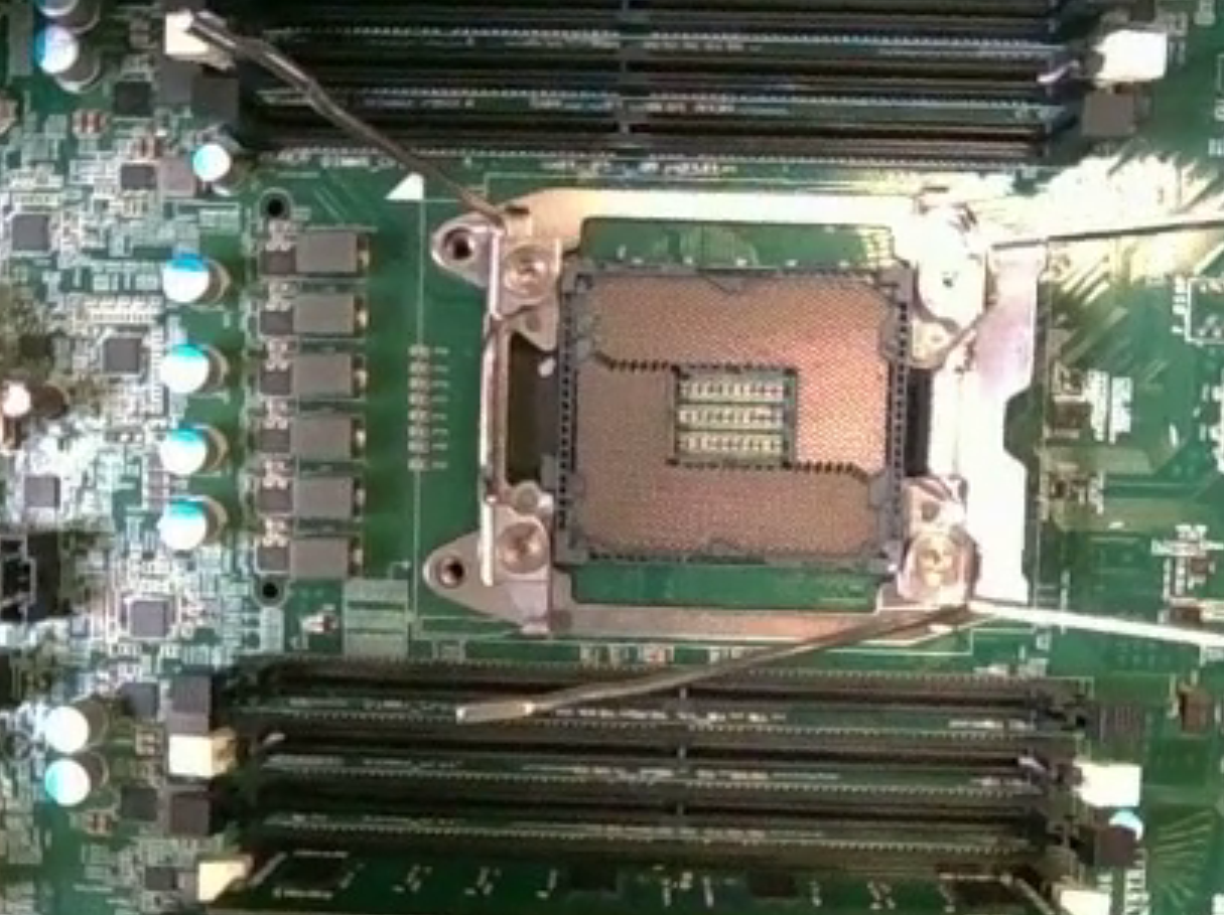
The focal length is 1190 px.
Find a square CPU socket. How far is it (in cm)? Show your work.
Location: (732, 397)
Edge pixels: (563, 416), (901, 419)
Apparent size = √((901 - 563)² + (419 - 416)²) = 338 px
True size ≈ 5.8 cm
Depth = focal length · true size / apparent size = 1190 · 5.8 / 338 = 20.4 cm
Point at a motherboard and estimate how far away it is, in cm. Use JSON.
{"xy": [321, 463], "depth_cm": 20.8}
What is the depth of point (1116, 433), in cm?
20.5
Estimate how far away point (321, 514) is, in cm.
20.3
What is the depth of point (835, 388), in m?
0.204
